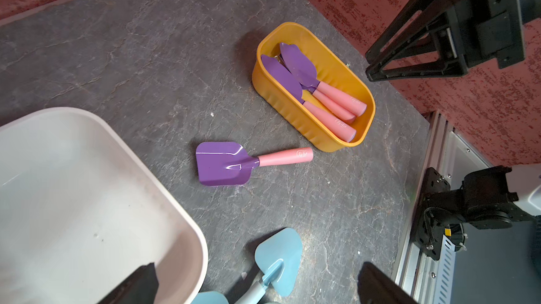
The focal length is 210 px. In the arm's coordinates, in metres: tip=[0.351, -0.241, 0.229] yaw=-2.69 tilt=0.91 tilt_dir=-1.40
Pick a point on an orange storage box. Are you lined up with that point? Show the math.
Orange storage box: at (289, 33)
Where the gripper would land if lowered vertically: (208, 258)
Gap right in the image ≈ 0.133 m
Gap up in the image ≈ 0.389 m
Image right, in the arm's axes = (cos(yaw), sin(yaw)) = (cos(-2.69), sin(-2.69)) = (-0.900, -0.436)
Image up, in the arm's axes = (-sin(yaw), cos(yaw)) = (0.436, -0.900)
Move = gap right × image right + gap up × image up = 0.133 × (-0.900, -0.436) + 0.389 × (0.436, -0.900) = (0.050, -0.408) m
Target = tip + move = (0.351, -0.241) + (0.050, -0.408) = (0.401, -0.649) m
Length of the move = √(0.050² + (-0.408)²) = 0.411 m
Lined up (within 0.02 m)? 0.411 ≥ 0.02, so no
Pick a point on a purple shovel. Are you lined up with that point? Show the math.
Purple shovel: at (225, 164)
Where the gripper would land if lowered vertically: (208, 258)
Gap right in the image ≈ 0.024 m
Gap up in the image ≈ 0.125 m
Image right, in the arm's axes = (cos(yaw), sin(yaw)) = (cos(-2.69), sin(-2.69)) = (-0.900, -0.436)
Image up, in the arm's axes = (-sin(yaw), cos(yaw)) = (0.436, -0.900)
Move = gap right × image right + gap up × image up = 0.024 × (-0.900, -0.436) + 0.125 × (0.436, -0.900) = (0.033, -0.123) m
Target = tip + move = (0.351, -0.241) + (0.033, -0.123) = (0.384, -0.364) m
Length of the move = √(0.033² + (-0.123)²) = 0.127 m
Lined up (within 0.02 m)? 0.127 ≥ 0.02, so no
